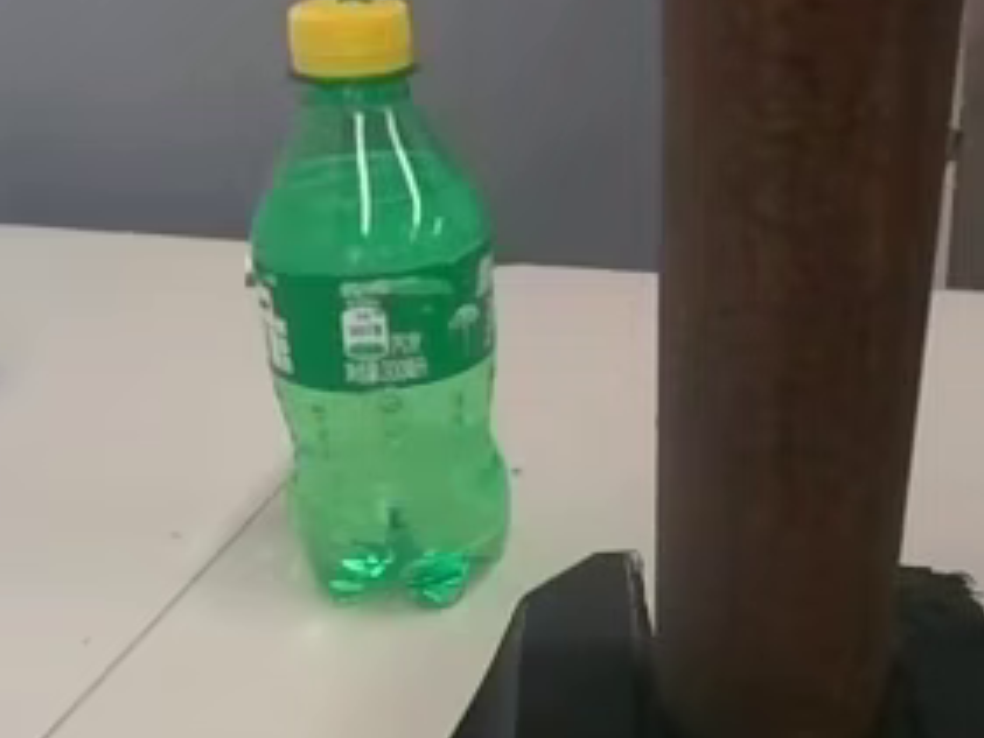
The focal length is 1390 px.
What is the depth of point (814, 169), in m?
0.061
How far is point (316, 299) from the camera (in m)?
0.340
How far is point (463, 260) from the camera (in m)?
0.347
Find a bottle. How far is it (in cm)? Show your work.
Pixel: (372, 239)
Opposite edges: (259, 308), (493, 292)
Apparent size = sqrt((493 - 259)^2 + (308 - 292)^2) = 235 px
Physical size: about 5.9 cm
Distance = focal length * physical size / apparent size = 1390 * 5.9 / 235 = 34.9 cm
